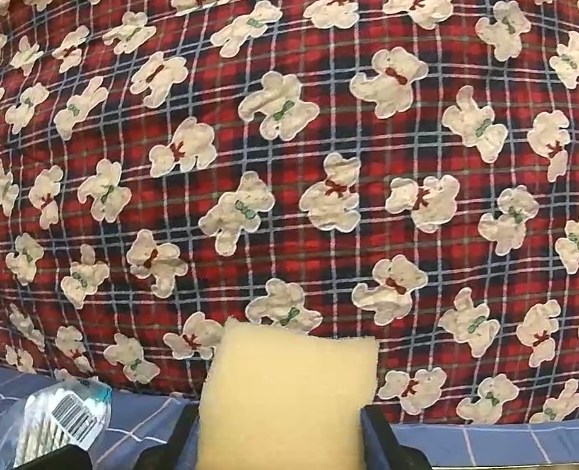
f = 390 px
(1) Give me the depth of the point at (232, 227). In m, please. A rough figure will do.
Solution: 0.38 metres
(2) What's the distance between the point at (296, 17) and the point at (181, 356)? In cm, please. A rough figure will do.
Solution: 40 centimetres
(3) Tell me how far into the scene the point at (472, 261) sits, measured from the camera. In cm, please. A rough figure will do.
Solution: 36 centimetres
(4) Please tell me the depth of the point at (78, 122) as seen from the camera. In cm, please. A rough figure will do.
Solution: 40 centimetres
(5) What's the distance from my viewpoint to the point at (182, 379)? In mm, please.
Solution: 418 millimetres
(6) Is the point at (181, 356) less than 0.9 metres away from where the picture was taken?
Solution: yep
